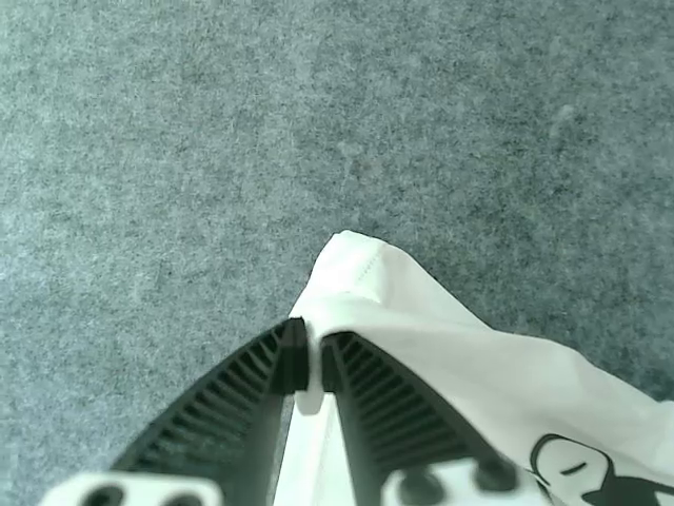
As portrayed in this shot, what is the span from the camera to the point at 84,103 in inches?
9.16

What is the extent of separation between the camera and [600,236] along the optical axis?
211mm

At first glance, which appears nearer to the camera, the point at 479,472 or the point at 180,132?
the point at 479,472

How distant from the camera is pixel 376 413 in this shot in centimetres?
9.4

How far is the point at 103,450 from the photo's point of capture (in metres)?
0.210

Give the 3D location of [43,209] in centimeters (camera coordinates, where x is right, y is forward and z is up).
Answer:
(-13.8, 22.7, 2.1)

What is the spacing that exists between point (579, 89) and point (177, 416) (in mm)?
220

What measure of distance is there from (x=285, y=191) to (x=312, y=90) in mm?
51

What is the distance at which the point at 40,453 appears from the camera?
212 millimetres

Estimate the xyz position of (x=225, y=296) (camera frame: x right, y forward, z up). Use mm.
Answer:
(-50, 216, -19)

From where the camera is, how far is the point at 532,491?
0.237 feet

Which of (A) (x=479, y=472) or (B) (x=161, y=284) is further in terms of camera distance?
(B) (x=161, y=284)

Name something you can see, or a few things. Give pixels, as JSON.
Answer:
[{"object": "white shirt", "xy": [421, 338]}]

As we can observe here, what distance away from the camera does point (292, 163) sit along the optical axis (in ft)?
0.729

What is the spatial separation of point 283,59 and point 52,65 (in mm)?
116

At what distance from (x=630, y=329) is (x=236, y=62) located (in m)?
0.216

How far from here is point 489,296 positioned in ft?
0.688

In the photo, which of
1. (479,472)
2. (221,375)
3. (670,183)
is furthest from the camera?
(670,183)
